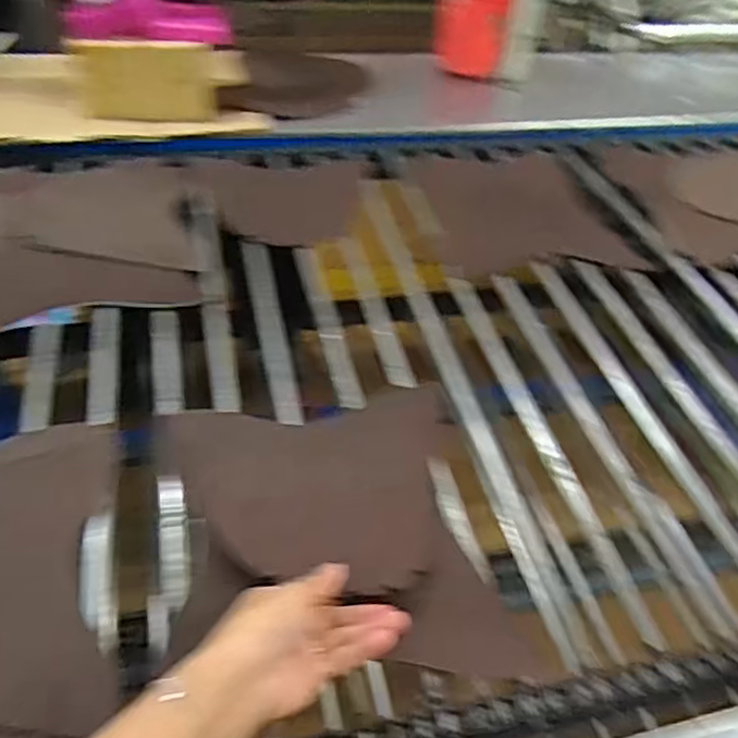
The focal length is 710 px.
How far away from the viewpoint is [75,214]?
0.885 m

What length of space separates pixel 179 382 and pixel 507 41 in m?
0.886

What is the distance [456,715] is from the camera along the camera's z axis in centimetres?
48.7

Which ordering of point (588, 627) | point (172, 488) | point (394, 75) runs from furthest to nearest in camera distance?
point (394, 75)
point (172, 488)
point (588, 627)

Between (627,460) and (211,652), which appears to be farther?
(627,460)

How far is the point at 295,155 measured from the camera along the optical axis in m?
1.028

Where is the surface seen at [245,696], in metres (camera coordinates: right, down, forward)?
(-0.068, 0.179, 0.391)

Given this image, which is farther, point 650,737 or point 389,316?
point 389,316

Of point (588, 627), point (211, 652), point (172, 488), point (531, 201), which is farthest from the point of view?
point (531, 201)

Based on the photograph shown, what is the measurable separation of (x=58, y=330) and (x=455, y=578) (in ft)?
1.514

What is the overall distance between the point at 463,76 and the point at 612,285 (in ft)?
2.046

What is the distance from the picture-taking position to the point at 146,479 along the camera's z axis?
1.985ft

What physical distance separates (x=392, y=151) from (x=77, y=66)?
456 mm

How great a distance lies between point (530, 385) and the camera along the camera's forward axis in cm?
73.7

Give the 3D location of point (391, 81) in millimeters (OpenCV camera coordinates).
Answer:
(40, -517, 1279)

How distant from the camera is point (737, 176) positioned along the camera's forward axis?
1082mm

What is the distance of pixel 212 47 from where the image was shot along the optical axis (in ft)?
3.378

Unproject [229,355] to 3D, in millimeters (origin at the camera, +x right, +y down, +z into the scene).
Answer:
(-142, -14, 725)

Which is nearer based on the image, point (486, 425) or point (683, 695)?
point (683, 695)

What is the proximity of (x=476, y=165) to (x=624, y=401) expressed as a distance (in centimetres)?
46.5

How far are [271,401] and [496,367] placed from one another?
23.9 cm

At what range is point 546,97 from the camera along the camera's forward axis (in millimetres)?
1404

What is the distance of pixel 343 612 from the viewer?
48.3 cm
